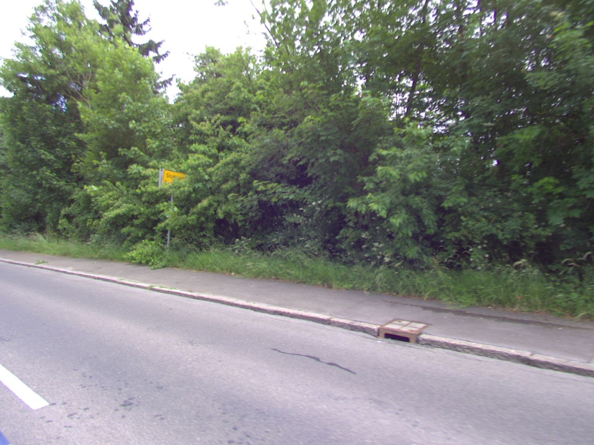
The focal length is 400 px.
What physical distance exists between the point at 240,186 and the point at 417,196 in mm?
5604

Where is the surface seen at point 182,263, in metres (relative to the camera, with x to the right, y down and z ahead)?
(-3.34, 1.17, 11.60)

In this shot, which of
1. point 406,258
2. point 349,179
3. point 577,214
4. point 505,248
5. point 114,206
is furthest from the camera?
point 114,206

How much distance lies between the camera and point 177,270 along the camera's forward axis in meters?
11.3

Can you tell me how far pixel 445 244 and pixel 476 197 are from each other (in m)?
1.43

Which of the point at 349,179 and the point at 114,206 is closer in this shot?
the point at 349,179

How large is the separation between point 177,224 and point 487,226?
8201 millimetres

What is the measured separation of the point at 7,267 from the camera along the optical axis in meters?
14.3

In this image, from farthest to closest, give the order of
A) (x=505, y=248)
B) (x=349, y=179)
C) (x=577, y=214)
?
(x=349, y=179)
(x=505, y=248)
(x=577, y=214)

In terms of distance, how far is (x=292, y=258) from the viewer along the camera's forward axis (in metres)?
9.67

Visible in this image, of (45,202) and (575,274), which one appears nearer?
(575,274)

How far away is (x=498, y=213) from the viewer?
6.59 metres

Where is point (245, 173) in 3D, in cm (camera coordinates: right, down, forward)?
(-140, -131, 1078)

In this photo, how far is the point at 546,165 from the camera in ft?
22.8

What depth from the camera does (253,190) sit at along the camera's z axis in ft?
35.1

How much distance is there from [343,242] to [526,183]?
3.85 m

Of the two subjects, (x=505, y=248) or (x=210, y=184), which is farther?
(x=210, y=184)

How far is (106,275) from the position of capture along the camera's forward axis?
11.2 metres

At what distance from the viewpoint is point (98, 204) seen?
51.5 feet

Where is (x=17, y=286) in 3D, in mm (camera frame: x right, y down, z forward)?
(-6836, 1533, 9631)

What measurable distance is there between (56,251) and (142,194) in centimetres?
620

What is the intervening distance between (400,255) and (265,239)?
13.8 feet

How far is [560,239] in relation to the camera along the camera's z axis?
6564mm
